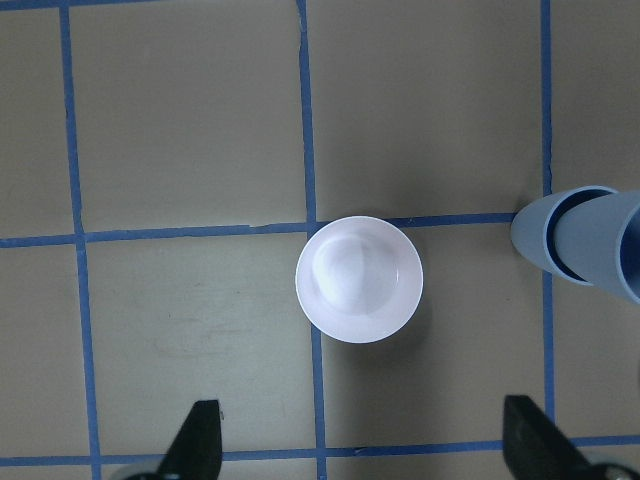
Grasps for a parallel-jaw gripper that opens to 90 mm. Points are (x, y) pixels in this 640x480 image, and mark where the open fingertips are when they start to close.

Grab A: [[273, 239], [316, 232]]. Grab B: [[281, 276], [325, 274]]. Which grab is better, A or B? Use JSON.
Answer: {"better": "B", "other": "finger_hits_object"}

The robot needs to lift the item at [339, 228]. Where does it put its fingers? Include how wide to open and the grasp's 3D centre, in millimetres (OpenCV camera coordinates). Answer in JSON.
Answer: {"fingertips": [[383, 290], [414, 321]], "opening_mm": 44, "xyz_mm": [76, 64, 461]}

